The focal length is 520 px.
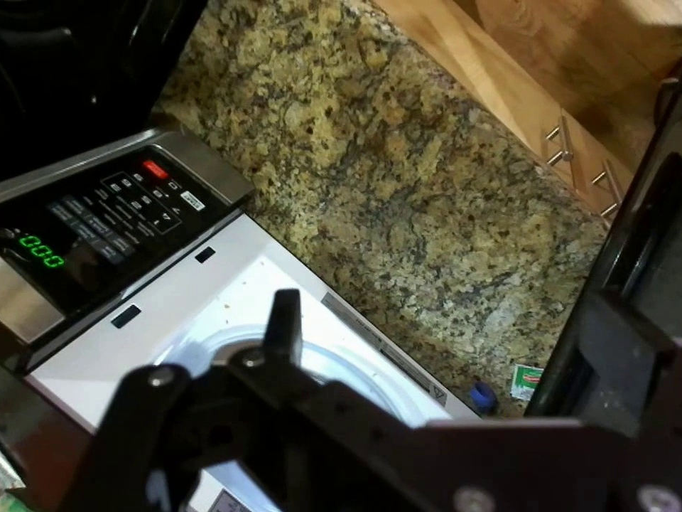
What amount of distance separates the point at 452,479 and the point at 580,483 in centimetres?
2.5

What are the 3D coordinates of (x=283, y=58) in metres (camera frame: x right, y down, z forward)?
(-0.050, -0.174, 0.460)

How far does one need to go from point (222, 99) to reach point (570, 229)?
0.339m

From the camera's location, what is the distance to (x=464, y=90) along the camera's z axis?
1.414ft

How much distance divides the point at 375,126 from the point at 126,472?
0.411 m

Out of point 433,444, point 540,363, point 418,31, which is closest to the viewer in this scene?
point 433,444

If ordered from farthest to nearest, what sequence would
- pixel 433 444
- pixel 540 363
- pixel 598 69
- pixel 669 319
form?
pixel 598 69, pixel 540 363, pixel 669 319, pixel 433 444

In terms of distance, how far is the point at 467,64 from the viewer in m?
0.471

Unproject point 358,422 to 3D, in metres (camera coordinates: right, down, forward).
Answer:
(0.003, 0.028, 0.087)

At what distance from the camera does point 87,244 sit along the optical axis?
35.0 cm

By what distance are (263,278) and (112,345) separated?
0.166 metres

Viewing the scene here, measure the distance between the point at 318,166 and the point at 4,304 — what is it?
28.4 centimetres

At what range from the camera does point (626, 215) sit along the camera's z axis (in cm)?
38.9

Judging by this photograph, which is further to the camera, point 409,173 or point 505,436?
point 409,173

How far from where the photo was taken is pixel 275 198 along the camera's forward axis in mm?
526

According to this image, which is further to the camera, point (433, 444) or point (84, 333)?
point (84, 333)

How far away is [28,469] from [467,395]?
398 millimetres

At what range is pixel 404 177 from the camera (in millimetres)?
474

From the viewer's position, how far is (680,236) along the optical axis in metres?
0.339

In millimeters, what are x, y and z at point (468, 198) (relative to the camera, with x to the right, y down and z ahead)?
(114, -51, 465)

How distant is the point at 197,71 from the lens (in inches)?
19.39

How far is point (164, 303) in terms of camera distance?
0.390 metres

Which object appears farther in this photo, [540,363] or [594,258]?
[540,363]
